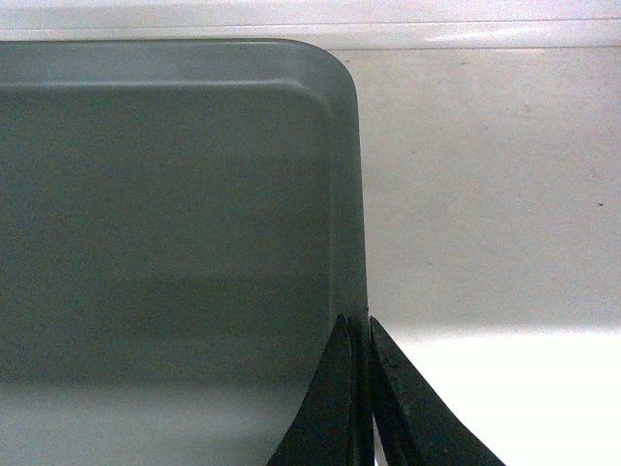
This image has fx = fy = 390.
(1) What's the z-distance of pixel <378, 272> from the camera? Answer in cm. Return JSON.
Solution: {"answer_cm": 18.7}
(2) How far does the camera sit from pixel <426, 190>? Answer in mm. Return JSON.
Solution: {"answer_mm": 222}
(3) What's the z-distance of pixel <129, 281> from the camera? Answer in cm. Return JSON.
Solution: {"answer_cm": 11.9}
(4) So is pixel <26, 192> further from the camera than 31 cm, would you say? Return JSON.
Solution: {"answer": false}
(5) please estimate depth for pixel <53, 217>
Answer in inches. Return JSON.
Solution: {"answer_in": 5.2}
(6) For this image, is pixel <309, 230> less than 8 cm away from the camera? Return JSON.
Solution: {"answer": false}
